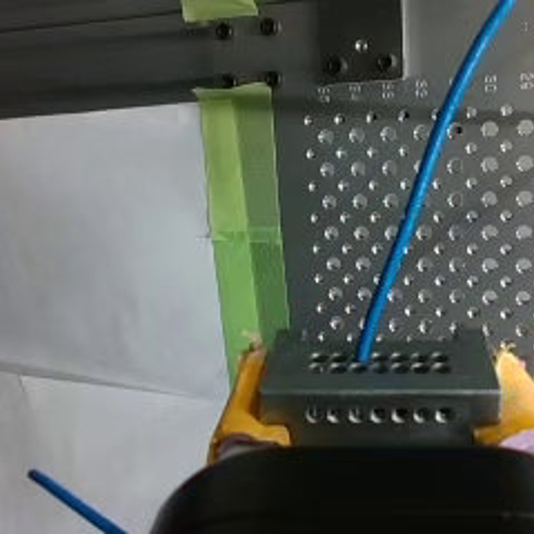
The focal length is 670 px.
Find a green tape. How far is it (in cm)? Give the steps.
Pixel: (234, 107)
Endpoints: (233, 91), (258, 334)
Size in the image = √((258 − 233)² + (334 − 91)²) = 244 px
Actual size ≈ 16.1 cm
Depth = focal length × actual size / size in the image = 670 × 16.1 / 244 = 44.2 cm
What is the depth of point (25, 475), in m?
0.567
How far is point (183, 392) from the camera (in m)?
0.491
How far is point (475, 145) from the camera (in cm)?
39.1
